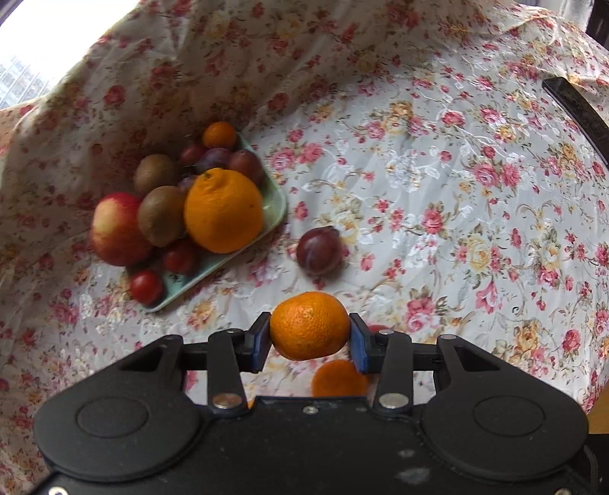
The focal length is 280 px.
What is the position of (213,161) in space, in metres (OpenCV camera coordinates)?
(-0.097, -0.087, 0.257)

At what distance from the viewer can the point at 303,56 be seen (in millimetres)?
257

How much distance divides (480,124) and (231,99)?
0.277 metres

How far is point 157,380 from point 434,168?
0.269 meters

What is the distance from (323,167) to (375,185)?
5.4 cm

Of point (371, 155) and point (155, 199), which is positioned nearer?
point (155, 199)

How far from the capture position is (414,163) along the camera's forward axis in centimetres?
25.4

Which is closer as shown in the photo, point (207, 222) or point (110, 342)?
point (207, 222)

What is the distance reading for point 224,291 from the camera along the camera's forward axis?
244 millimetres

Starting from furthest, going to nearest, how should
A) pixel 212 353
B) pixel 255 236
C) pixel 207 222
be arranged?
pixel 255 236, pixel 207 222, pixel 212 353

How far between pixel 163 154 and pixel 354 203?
20.4 cm

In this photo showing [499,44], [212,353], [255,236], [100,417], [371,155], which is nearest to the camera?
[100,417]

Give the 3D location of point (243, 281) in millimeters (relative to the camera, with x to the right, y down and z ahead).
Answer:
(-61, 27, 245)

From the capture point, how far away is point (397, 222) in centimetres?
23.7

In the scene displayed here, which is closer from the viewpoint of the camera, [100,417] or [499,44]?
[100,417]

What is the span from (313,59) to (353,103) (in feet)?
0.228

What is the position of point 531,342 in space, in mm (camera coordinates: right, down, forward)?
(189, 79, 182)

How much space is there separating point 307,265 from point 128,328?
8.26 inches

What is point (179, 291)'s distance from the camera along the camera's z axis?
24.1 centimetres

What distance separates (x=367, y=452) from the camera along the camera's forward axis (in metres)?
0.043

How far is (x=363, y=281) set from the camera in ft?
0.742

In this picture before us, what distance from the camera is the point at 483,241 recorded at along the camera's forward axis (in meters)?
0.218

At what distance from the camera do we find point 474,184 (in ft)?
0.771
